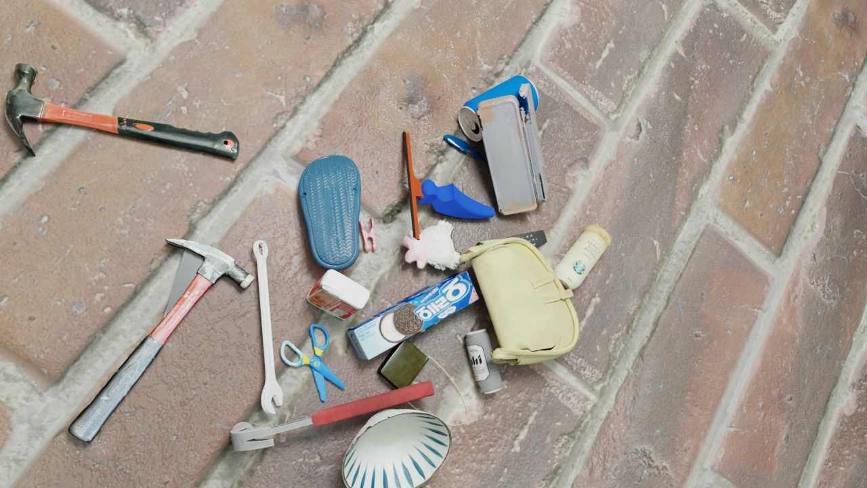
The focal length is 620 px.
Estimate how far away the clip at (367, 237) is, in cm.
107.3
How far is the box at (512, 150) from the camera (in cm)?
113.6
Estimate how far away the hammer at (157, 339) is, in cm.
92.3
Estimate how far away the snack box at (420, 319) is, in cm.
105.0
